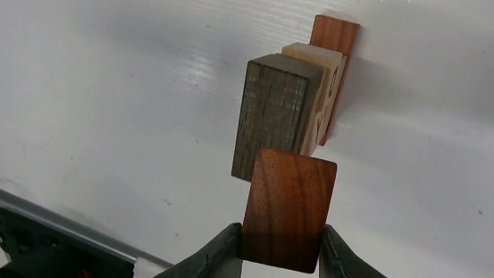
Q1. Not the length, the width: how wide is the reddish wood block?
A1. 30 mm.

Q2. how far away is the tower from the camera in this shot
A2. 155 mm.

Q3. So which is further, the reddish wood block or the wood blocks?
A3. The wood blocks.

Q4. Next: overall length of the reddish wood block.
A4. 43 mm.

